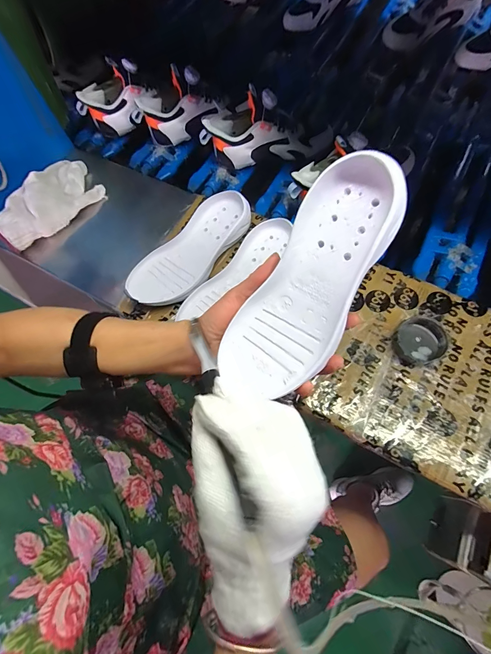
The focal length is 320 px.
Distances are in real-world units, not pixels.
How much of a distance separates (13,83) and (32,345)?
20.99 inches

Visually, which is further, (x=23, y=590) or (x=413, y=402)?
(x=413, y=402)

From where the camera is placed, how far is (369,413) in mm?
394

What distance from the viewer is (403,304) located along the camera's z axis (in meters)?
0.443

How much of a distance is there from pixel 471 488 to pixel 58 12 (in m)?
0.909

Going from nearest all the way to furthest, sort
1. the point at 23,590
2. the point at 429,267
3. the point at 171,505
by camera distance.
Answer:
the point at 23,590
the point at 171,505
the point at 429,267

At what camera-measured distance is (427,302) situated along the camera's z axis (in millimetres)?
443

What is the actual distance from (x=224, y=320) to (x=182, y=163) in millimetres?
468

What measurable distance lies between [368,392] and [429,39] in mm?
773

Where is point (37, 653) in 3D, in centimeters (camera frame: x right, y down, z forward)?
(-10.9, 17.1, 16.7)

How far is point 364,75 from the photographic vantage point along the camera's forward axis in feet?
2.155

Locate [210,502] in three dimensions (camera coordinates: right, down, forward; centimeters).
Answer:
(-2.2, 11.2, 20.4)

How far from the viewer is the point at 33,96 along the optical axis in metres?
0.584

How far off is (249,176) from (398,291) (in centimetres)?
34.0

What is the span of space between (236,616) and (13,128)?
84.6cm

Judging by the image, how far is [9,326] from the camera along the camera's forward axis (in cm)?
32.5

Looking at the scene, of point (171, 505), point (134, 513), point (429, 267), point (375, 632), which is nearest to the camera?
point (134, 513)

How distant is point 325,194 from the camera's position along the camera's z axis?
10.35 inches

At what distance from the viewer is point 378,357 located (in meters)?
0.420

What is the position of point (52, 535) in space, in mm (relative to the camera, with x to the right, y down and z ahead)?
(-119, 128, 197)

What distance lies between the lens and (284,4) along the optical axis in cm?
76.2

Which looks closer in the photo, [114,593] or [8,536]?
[8,536]
